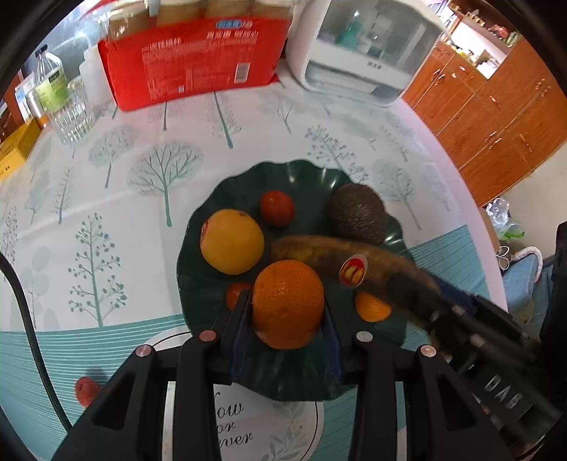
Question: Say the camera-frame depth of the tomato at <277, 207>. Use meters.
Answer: approx. 0.203 m

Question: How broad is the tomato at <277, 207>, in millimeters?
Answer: approx. 33 mm

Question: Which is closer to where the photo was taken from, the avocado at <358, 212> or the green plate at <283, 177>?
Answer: the avocado

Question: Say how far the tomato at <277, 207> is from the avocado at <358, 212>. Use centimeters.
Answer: approx. 7.6 cm

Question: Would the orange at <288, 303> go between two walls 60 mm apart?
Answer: yep

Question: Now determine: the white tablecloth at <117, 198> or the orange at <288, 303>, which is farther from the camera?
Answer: the white tablecloth

